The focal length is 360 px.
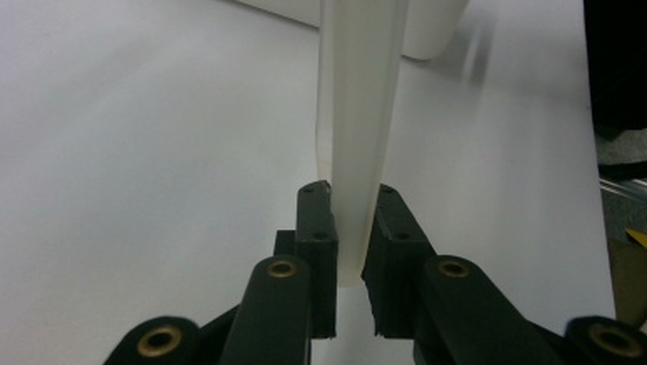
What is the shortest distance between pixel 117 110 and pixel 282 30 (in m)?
0.14

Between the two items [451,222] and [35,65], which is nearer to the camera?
[451,222]

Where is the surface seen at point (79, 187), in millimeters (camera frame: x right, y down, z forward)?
(-125, 3, 181)

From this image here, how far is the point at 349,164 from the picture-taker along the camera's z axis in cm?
7.5

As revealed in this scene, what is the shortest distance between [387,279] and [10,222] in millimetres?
183

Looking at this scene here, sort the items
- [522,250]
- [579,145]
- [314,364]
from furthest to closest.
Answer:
[579,145], [522,250], [314,364]

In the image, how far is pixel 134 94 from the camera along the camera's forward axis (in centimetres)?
22.5

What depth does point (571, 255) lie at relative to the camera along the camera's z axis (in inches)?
7.61

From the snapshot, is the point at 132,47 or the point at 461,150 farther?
the point at 132,47

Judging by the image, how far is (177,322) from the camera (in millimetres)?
61

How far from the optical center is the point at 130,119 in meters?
0.21

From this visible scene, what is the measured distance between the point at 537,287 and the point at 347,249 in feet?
0.46

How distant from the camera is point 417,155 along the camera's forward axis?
0.729 feet

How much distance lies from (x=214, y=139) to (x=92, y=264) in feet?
0.30

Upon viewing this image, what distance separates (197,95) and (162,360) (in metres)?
0.20

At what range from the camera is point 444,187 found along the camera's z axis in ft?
0.69

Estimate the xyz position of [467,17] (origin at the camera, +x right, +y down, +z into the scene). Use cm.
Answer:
(13.0, -14.9, 33.0)

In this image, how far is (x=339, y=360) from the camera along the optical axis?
0.15 meters

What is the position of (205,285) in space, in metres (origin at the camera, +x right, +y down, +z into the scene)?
(-0.053, 0.047, 0.161)

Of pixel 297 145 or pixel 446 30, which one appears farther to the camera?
pixel 446 30

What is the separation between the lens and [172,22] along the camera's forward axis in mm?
274

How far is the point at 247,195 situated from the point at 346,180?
0.402ft

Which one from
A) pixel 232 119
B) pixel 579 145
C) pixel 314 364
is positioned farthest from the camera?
pixel 579 145
